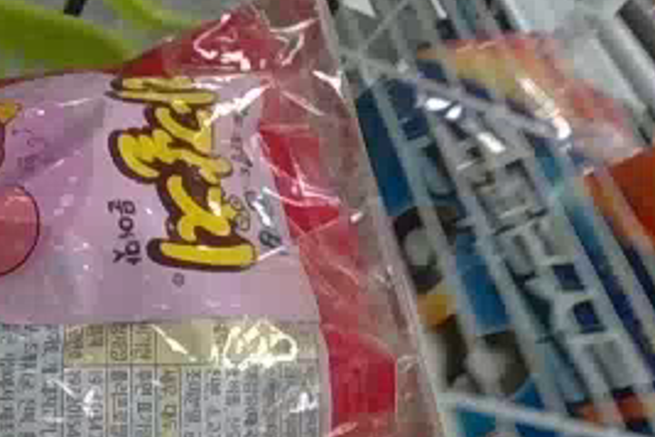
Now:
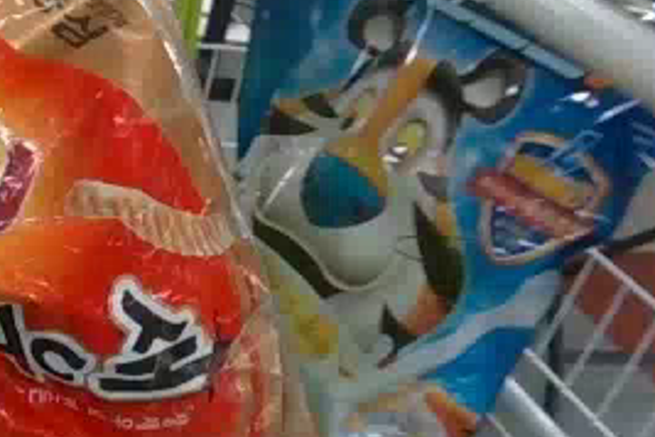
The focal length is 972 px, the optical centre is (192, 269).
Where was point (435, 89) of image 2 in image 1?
[444, 337]
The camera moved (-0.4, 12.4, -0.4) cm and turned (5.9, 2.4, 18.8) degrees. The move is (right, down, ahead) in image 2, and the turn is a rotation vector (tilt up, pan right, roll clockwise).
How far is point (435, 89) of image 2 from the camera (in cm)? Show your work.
Match in image 1: (444, 337)
Lens distortion: small
With the camera's turn undone = (444, 337) rotated by (-5.9, -2.4, -18.8) degrees = (428, 357)
Disparity in y = 357 − 89 = 268 px
Pixels from centre = 357 − 269 = 88 px
Depth = (focal length × move down − pixels from centre × move ahead) ÷ disparity = (972 × 12.4 − 88 × (-0.4)) ÷ 268 = (12052.8 − (-35.2)) ÷ 268 = 12088 ÷ 268 = 45.1 cm
